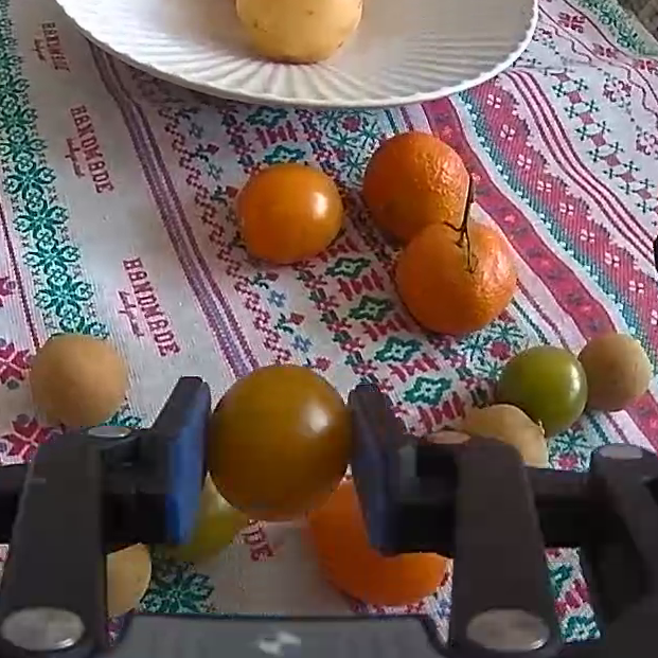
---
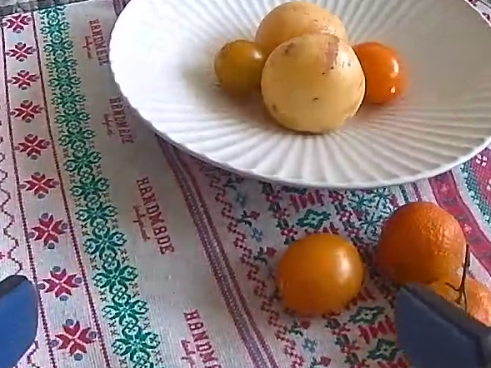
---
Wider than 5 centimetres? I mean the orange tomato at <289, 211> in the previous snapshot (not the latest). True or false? False
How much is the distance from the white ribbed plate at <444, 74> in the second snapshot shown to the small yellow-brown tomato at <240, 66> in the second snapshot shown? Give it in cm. In the real scene, the white ribbed plate at <444, 74> in the second snapshot shown and the small yellow-brown tomato at <240, 66> in the second snapshot shown are separated by 11.5 centimetres, point to point.
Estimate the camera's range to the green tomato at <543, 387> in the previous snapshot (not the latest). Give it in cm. Along the camera's viewing axis, the green tomato at <543, 387> in the previous snapshot (not the latest) is 22.1 centimetres out.
